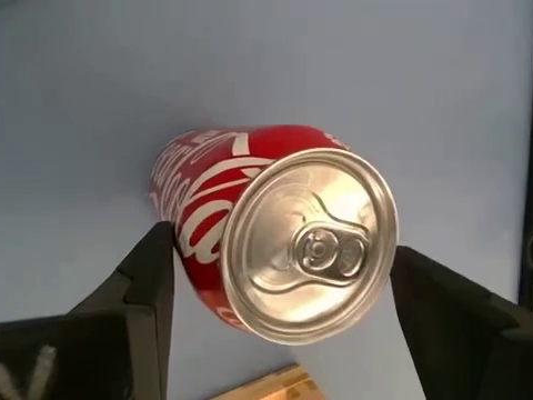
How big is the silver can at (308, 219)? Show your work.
Real size: about 5.0 cm
Opposite edges: (308, 150), (308, 342)
Apparent size = 342 - 150 = 192 px
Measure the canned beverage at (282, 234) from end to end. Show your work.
Real size: about 6.1 cm
Opposite edges: (177, 241), (397, 228)
Apparent size = sqrt((397 - 177)^2 + (241 - 228)^2) = 220 px
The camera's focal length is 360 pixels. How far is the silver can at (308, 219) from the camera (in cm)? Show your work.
Depth = focal length * real size / apparent size = 360 * 5.0 / 192 = 9.4 cm
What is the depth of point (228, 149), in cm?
11.1
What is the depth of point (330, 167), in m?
0.094
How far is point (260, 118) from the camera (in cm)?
20.9
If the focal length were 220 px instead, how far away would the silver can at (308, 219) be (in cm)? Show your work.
Depth = focal length * real size / apparent size = 220 * 5.0 / 192 = 5.7 cm
